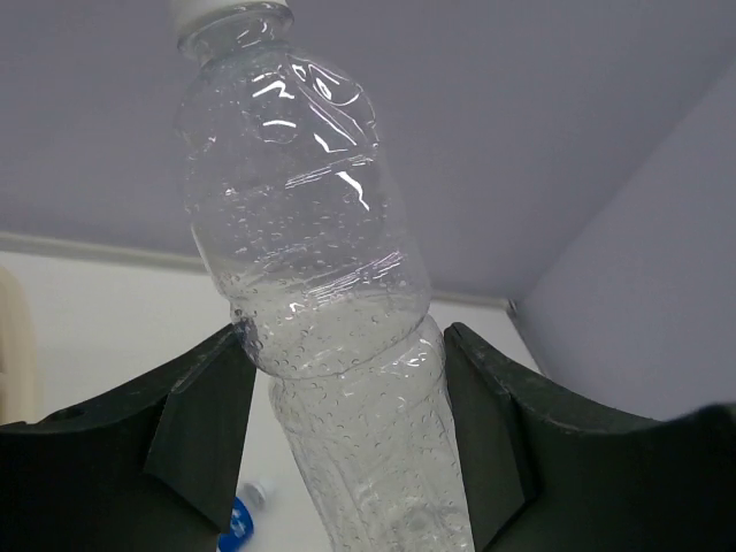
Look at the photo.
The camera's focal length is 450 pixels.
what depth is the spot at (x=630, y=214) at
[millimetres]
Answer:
810 millimetres.
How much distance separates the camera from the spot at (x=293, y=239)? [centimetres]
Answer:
16.7 centimetres.
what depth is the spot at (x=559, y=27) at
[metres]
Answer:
0.604 metres.
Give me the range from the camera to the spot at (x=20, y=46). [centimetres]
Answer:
48.0 centimetres.
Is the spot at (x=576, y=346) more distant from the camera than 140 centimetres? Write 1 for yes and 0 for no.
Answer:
0
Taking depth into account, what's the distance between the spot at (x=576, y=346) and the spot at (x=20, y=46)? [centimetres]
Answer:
95.7 centimetres.
